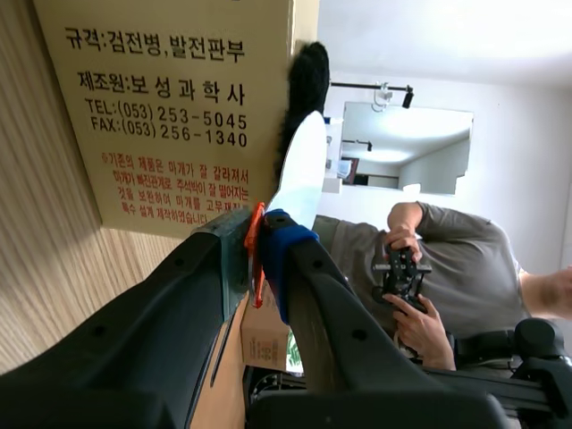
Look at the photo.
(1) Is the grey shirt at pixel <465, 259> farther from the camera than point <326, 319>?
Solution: yep
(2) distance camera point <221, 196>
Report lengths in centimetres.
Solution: 16.4cm, roughly.
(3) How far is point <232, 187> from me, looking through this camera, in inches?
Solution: Depth: 6.3in.
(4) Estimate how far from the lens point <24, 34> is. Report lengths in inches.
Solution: It's about 5.2in away.
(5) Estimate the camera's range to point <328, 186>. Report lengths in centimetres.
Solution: Estimated at 218.8cm.
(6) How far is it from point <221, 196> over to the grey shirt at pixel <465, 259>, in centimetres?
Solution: Straight line: 91.4cm.
